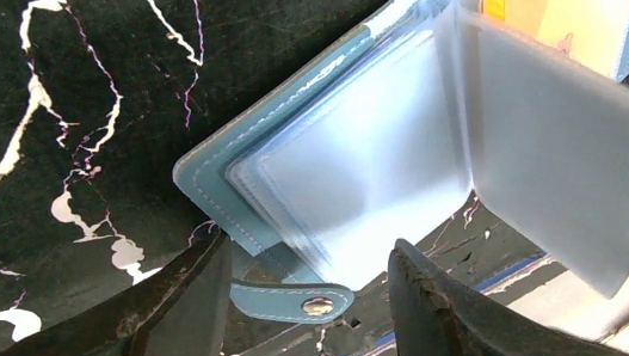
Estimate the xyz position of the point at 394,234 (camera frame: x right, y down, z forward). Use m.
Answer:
(0.028, 0.020, 0.179)

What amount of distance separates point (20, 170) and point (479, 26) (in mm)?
112

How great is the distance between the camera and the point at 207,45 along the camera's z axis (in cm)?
11.0

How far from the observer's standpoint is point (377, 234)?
0.17 meters

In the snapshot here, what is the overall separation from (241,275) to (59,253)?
2.04 inches

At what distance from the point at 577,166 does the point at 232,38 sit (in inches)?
3.64

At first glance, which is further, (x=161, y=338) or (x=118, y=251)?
(x=118, y=251)

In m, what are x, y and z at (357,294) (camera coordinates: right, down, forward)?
(0.020, 0.053, 0.237)

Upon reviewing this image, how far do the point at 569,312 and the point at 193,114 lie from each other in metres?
0.49

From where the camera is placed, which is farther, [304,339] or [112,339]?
[304,339]

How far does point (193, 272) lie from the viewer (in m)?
0.11

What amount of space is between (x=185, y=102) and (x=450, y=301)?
0.232 feet

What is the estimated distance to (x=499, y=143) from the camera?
6.10 inches

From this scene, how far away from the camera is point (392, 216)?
0.17 metres

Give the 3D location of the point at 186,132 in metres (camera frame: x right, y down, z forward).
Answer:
(-0.030, -0.011, 0.123)

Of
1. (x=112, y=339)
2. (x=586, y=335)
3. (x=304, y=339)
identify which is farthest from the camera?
(x=586, y=335)

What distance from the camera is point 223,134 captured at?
12.2cm

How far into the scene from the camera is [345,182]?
14.9cm

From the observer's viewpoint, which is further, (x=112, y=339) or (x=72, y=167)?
(x=72, y=167)

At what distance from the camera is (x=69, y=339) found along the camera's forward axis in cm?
7.3

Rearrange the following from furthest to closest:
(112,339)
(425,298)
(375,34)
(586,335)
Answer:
(586,335) > (375,34) > (425,298) > (112,339)

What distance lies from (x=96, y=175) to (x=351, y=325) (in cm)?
17.1

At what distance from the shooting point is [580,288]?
0.45 m
